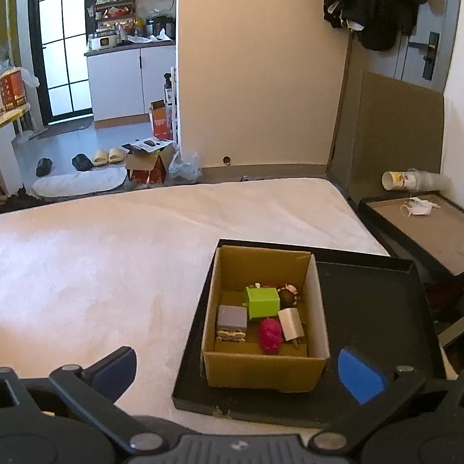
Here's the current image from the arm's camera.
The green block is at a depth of 47.0 cm.
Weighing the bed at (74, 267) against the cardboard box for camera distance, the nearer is the cardboard box.
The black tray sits 55.9 cm from the camera.
